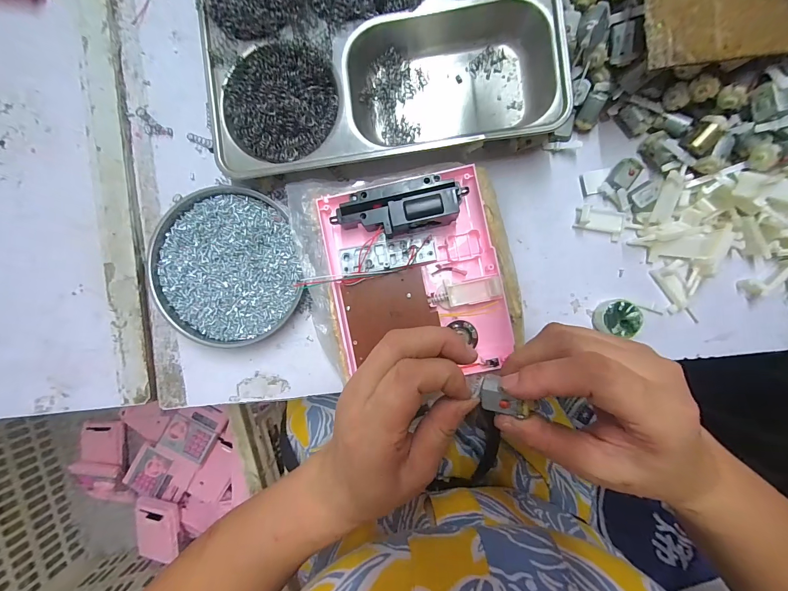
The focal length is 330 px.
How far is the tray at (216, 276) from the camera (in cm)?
30.0
